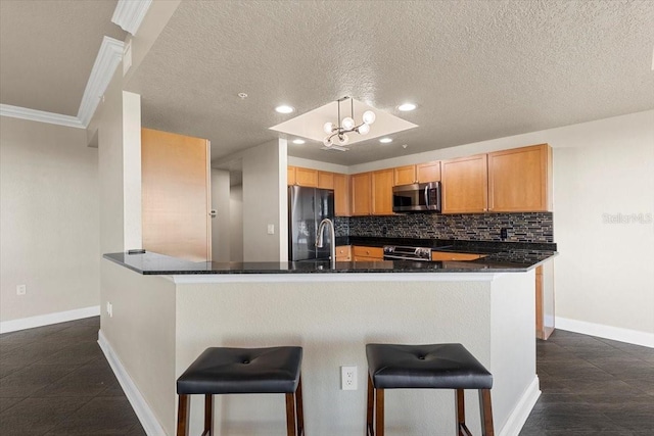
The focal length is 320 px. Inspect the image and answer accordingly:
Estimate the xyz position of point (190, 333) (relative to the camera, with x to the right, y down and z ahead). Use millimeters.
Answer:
(-676, 572, 1569)

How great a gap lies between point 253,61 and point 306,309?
1.50 m

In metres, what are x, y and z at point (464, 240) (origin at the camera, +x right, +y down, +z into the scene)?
(1.90, 0.31, 4.38)

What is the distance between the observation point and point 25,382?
2.39 m

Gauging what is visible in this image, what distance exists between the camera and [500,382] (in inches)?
67.2

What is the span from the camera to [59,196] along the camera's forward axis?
3873mm

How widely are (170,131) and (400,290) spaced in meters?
2.98

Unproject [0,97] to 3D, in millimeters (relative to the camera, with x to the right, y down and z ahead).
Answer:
(-3364, -1243, 3264)

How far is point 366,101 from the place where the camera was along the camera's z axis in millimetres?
2605

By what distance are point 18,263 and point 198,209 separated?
2618mm

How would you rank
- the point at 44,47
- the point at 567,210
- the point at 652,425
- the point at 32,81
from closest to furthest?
the point at 652,425 → the point at 44,47 → the point at 32,81 → the point at 567,210

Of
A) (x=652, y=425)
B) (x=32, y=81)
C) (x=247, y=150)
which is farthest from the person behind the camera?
(x=247, y=150)

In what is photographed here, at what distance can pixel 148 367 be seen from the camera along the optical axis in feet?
6.19

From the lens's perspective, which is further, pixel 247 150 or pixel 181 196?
pixel 247 150

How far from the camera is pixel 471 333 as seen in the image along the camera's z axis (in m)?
1.61

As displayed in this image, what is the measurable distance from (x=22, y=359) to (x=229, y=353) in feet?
9.06

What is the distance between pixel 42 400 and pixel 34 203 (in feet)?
8.49

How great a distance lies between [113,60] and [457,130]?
3284 millimetres

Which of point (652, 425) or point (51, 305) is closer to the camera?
point (652, 425)

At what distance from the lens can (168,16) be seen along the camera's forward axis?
5.04 feet

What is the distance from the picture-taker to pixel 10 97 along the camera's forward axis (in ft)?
10.7

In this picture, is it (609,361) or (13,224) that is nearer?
(609,361)

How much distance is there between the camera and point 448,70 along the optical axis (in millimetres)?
2088
